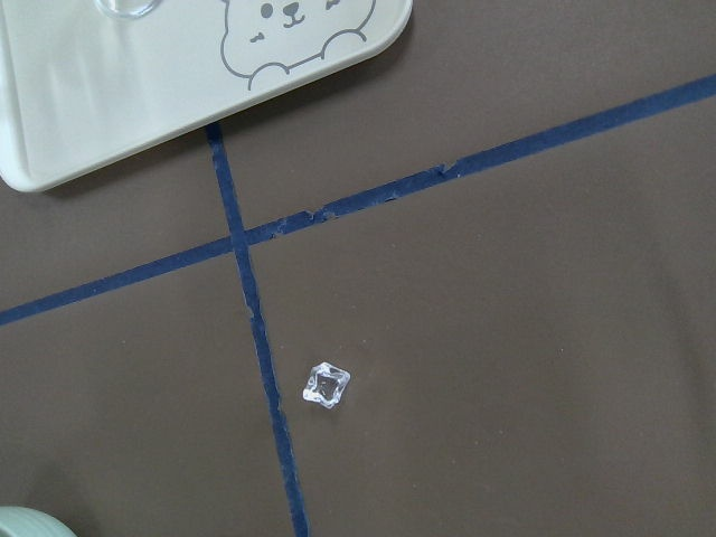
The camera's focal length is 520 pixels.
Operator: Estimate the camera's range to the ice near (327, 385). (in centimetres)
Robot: 29.8 cm
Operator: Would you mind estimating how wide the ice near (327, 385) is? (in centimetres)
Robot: 2.1 cm
